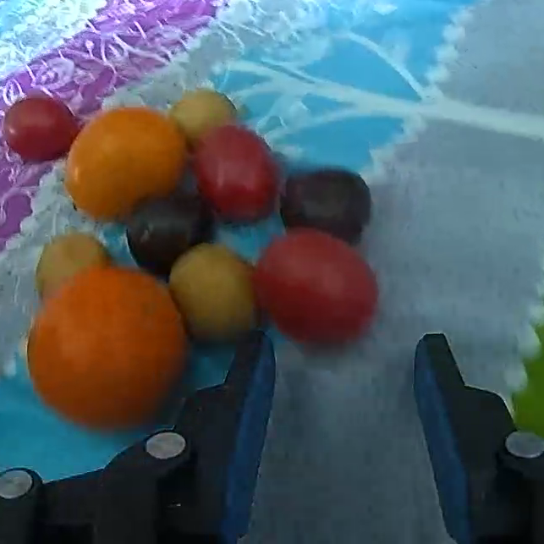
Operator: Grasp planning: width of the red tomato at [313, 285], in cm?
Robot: 3.0cm
